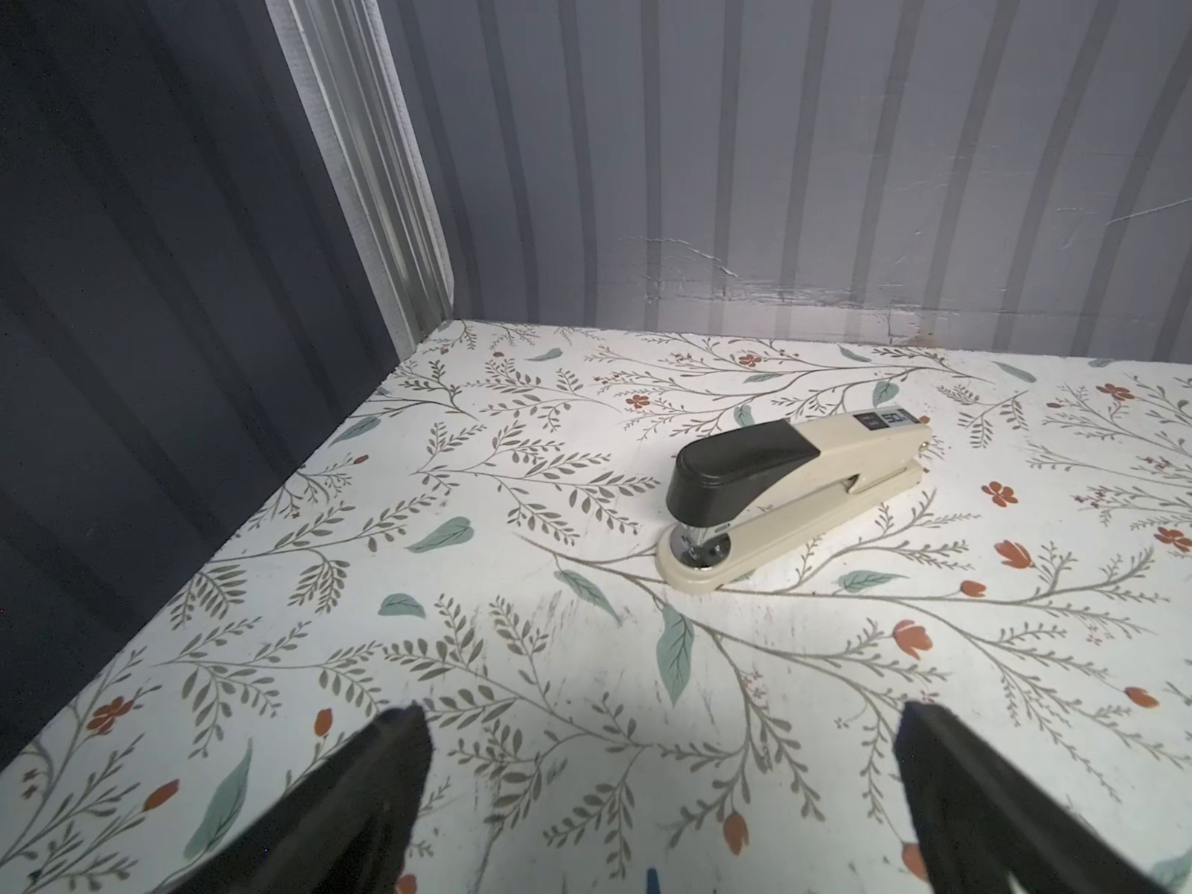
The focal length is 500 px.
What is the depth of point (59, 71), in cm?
22.5
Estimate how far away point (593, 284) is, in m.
0.453
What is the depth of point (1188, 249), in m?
0.358
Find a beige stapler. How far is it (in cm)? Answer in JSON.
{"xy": [822, 470], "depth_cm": 22.8}
